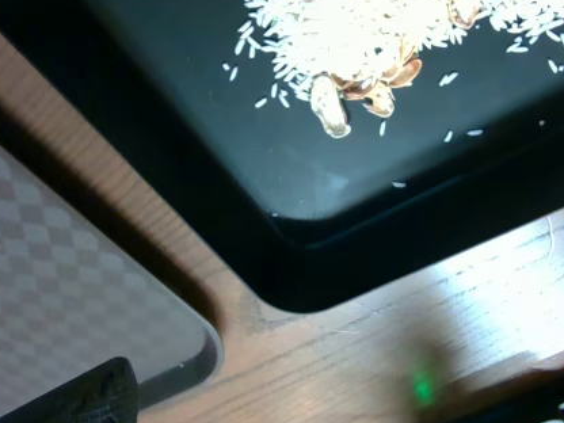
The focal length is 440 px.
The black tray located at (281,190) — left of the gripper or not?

yes

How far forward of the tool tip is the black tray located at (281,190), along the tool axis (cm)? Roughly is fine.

14 centimetres

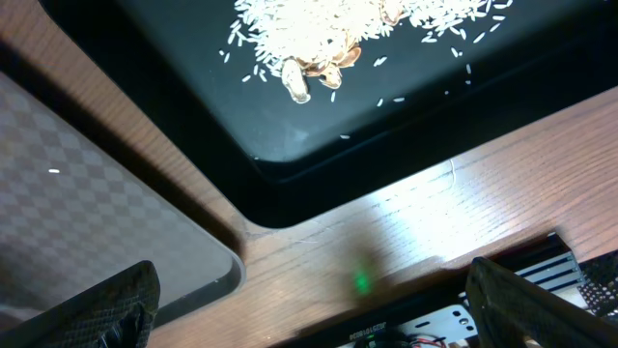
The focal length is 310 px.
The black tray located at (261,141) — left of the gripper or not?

yes

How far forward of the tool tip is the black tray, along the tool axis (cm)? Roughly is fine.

14 centimetres

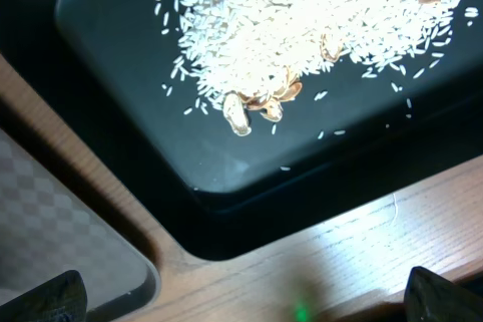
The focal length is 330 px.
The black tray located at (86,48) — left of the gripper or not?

yes

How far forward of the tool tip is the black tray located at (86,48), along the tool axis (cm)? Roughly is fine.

12 centimetres

